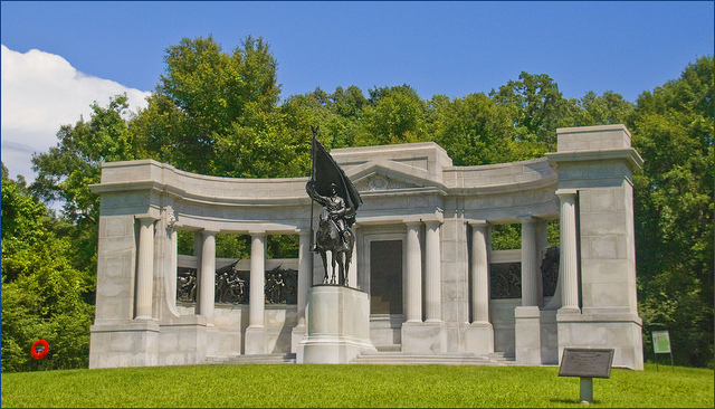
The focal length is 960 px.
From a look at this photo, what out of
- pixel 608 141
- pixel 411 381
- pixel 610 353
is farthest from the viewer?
pixel 608 141

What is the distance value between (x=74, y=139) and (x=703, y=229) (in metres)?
47.2

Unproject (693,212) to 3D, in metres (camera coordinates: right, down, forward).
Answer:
(20.25, 0.51, 57.66)

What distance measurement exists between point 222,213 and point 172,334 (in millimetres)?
7512

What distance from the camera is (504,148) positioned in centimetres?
6488

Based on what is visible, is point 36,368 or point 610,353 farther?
point 36,368

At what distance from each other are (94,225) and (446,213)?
92.5ft

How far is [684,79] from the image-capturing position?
68.1 m

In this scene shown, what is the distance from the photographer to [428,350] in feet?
146

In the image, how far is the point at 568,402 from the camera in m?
22.1

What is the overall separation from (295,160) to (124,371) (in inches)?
1284

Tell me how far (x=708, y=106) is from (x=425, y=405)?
48129 mm

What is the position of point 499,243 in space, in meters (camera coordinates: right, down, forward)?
(8.93, 2.42, 59.94)

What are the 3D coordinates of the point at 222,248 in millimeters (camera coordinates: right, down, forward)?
(-8453, 2771, 60031)

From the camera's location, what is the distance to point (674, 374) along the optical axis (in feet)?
104

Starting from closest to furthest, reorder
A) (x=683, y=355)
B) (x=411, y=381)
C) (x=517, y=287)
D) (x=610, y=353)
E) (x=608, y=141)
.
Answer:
(x=610, y=353) → (x=411, y=381) → (x=608, y=141) → (x=517, y=287) → (x=683, y=355)

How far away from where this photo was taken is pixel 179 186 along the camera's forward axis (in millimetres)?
45500

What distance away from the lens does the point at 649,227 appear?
5881cm

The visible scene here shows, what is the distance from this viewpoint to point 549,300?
4391 centimetres

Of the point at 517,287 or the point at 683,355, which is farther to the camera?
the point at 683,355

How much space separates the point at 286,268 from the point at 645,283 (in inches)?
886

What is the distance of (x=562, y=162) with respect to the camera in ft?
127

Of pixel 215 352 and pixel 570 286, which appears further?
pixel 215 352
